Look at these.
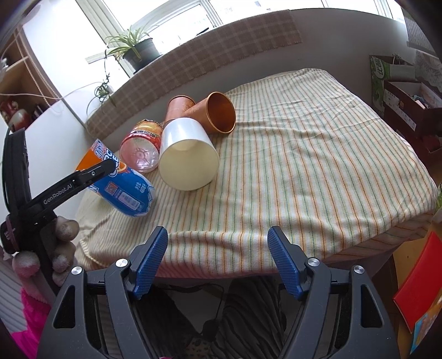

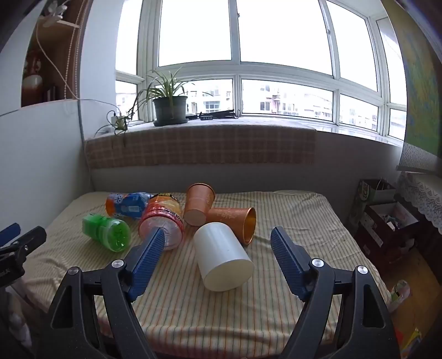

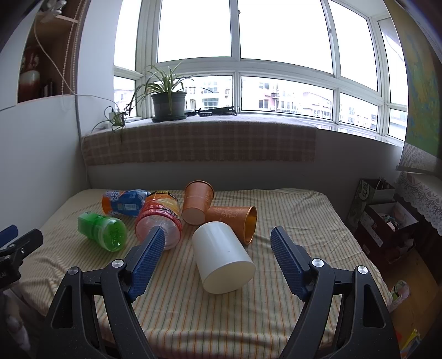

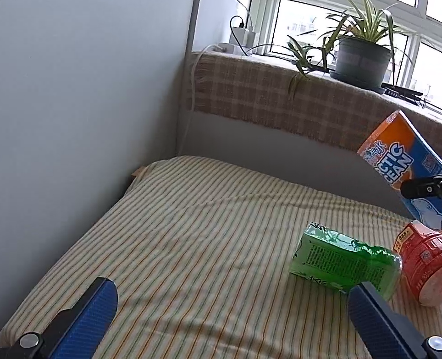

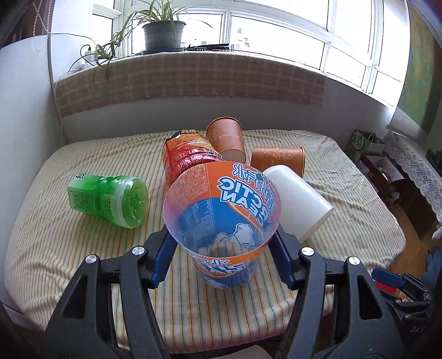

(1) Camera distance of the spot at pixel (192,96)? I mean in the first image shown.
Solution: 51.6cm
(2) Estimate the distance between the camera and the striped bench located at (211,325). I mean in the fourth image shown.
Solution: 22.3cm
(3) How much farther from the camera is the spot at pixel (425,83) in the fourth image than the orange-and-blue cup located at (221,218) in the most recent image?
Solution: 91.5cm
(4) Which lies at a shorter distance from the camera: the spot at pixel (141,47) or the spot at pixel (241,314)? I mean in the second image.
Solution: the spot at pixel (241,314)
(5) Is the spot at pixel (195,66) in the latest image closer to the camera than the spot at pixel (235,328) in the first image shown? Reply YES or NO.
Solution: NO
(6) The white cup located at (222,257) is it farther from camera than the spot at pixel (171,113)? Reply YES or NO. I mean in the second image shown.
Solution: NO
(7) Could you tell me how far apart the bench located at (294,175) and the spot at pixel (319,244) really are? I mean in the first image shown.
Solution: 7.8cm
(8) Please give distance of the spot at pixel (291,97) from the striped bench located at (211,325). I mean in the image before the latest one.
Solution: 46.7cm
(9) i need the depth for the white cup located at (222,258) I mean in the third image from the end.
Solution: 19.2cm
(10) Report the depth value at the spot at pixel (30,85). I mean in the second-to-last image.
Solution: 24.4cm
